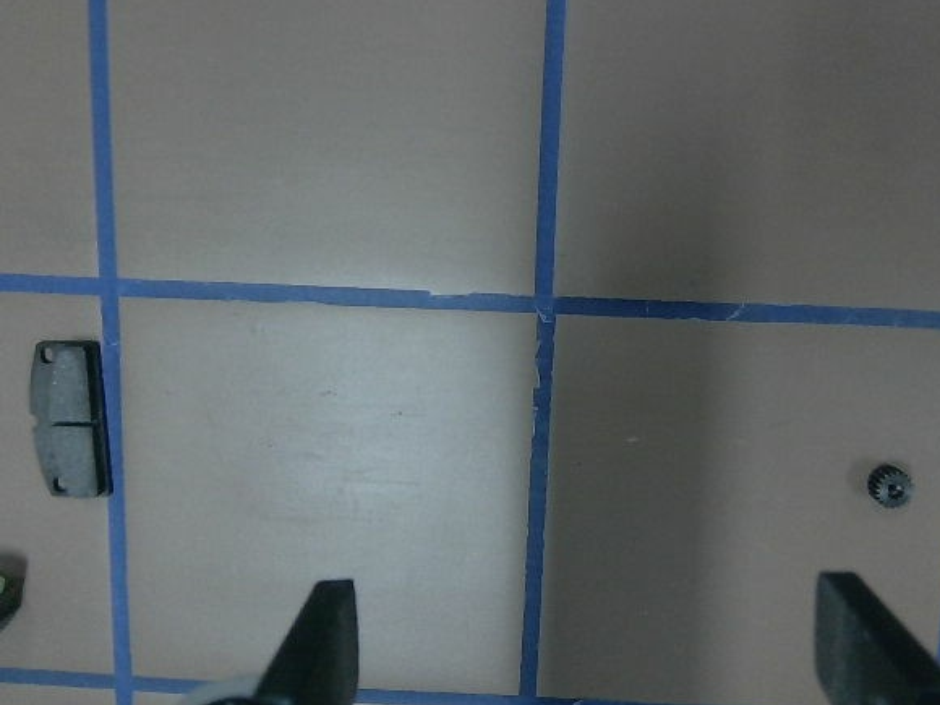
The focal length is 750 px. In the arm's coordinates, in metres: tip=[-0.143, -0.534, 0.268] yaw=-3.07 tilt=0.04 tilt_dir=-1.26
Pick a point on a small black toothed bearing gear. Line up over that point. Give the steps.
Small black toothed bearing gear: pixel (892, 488)
Spot straight below the gripper: (553, 389)
Offset right in the picture ≈ 0.186 m
Offset up in the picture ≈ -0.059 m
Picture right, in the arm's axes = (cos(yaw), sin(yaw)) = (cos(-3.07), sin(-3.07)) = (-0.997, -0.072)
Picture up, in the arm's axes = (-sin(yaw), cos(yaw)) = (0.072, -0.997)
Move = offset right × picture right + offset up × picture up = 0.186 × (-0.997, -0.072) + (-0.059) × (0.072, -0.997) = (-0.190, 0.045) m
Target = tip + move = (-0.143, -0.534) + (-0.190, 0.045) = (-0.333, -0.489) m
Distance to move = √((-0.190)² + 0.045²) = 0.195 m
Lined up to begin with (within 0.02 m)? 0.195 ≥ 0.02, so no
